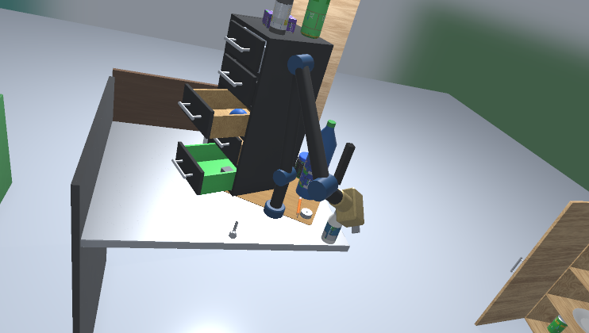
How far is the jar seen at x=316, y=13 from me, looking through this camera? Don't use digits.
One hundred nineteen centimetres.

hey which is further back, the surface at x=145, y=204 or the surface at x=332, y=186
The surface at x=145, y=204.

In this photo, does the bottle seen at x=282, y=8 lie less than 300 centimetres from the point the shot was taken from? True or false?
True.

